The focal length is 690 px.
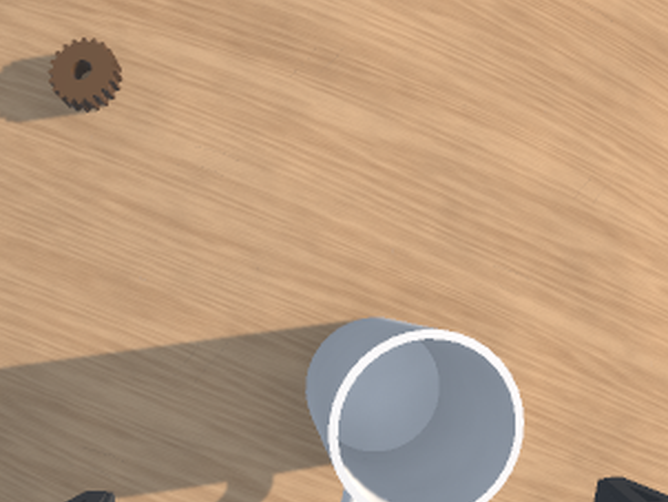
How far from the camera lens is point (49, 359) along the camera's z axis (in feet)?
1.008

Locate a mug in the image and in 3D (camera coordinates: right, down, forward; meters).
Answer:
(410, 430), at (0.037, 0.085, 0.320)

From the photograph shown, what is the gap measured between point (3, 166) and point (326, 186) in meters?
0.158

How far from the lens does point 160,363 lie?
0.313 m

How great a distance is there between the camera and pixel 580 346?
0.337m

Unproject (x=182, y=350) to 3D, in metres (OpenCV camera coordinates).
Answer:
(-0.071, 0.046, 0.315)

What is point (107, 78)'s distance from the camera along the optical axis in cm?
30.1

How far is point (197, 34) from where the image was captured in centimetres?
32.4

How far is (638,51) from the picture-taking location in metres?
0.351

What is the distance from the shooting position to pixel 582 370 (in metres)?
0.336

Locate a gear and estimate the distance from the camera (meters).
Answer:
(80, 65), 0.306 meters

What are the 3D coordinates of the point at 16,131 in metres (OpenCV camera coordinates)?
(-0.153, -0.062, 0.312)

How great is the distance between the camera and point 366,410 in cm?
31.8
